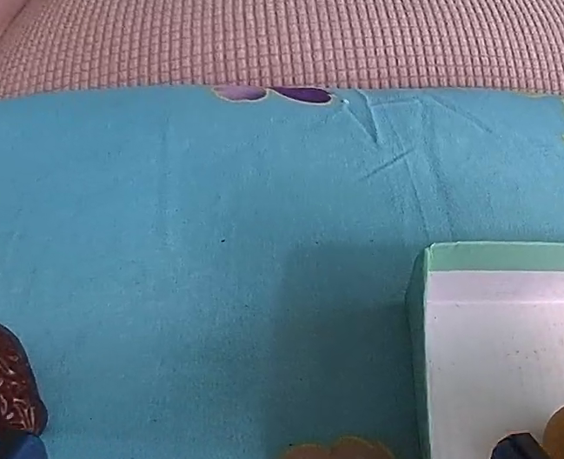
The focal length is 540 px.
- distant one of the surface at [19, 123], the surface at [147, 441]: The surface at [19, 123]
- distant one of the surface at [121, 34], the surface at [316, 392]: The surface at [121, 34]
- the surface at [200, 51] ↔ the surface at [424, 276] distance: 0.22m
- the surface at [316, 392] distance from the surface at [147, 441]: 0.06m
